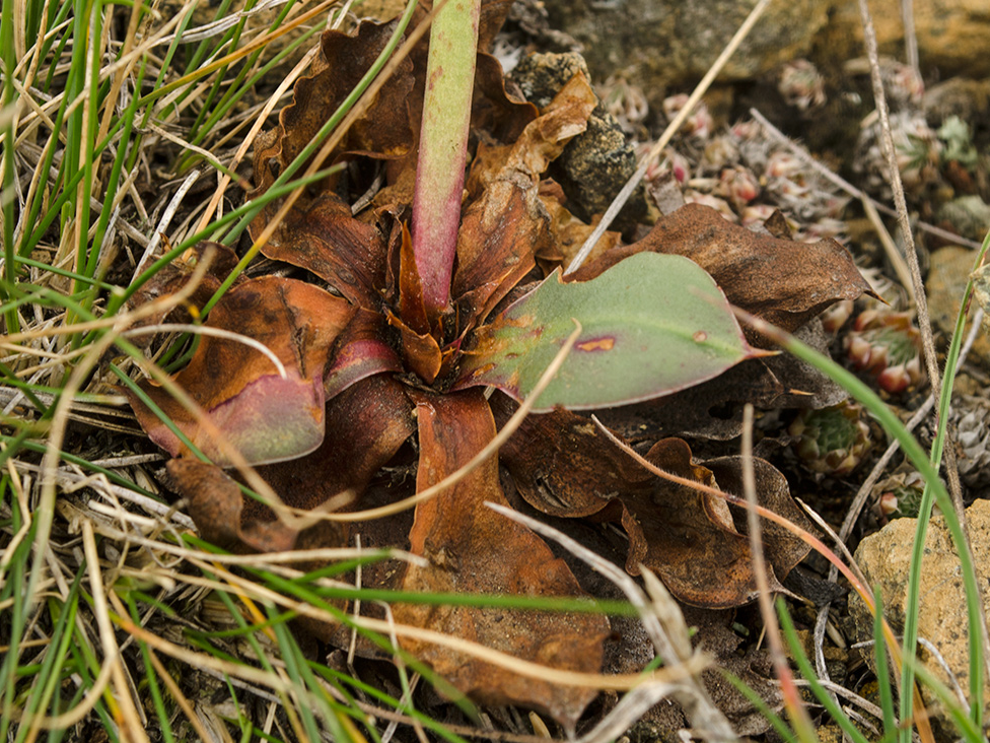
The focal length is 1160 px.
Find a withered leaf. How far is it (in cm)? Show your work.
Position in the image: (490, 570)
Opposite edges: (422, 393), (565, 727)
Span in the image = sqrt((565 - 422)^2 + (727 - 393)^2) = 363 px
True span ≈ 6.7 cm
Distance = focal length * true span / span in the image = 1160 * 6.7 / 363 = 21.4 cm
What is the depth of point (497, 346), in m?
0.229
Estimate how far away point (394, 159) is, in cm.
25.6
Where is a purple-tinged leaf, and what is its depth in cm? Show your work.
Position in the image: (615, 338)
Opposite edges: (462, 360), (732, 316)
Span in the image = sqrt((732 - 462)^2 + (360 - 316)^2) = 274 px
True span ≈ 5.0 cm
Distance = focal length * true span / span in the image = 1160 * 5.0 / 274 = 21.2 cm
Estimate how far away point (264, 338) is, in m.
0.218
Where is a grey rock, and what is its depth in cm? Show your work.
Position in the image: (588, 149)
Opposite edges: (538, 53), (626, 225)
Span in the image = sqrt((626 - 538)^2 + (225 - 53)^2) = 193 px
True span ≈ 4.6 cm
Distance = focal length * true span / span in the image = 1160 * 4.6 / 193 = 27.6 cm
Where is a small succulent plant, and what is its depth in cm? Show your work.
Position in the image: (979, 440)
Opposite edges: (973, 397), (984, 484)
Span in the image = sqrt((984 - 973)^2 + (484 - 397)^2) = 88 px
True span ≈ 2.1 cm
Distance = focal length * true span / span in the image = 1160 * 2.1 / 88 = 27.7 cm
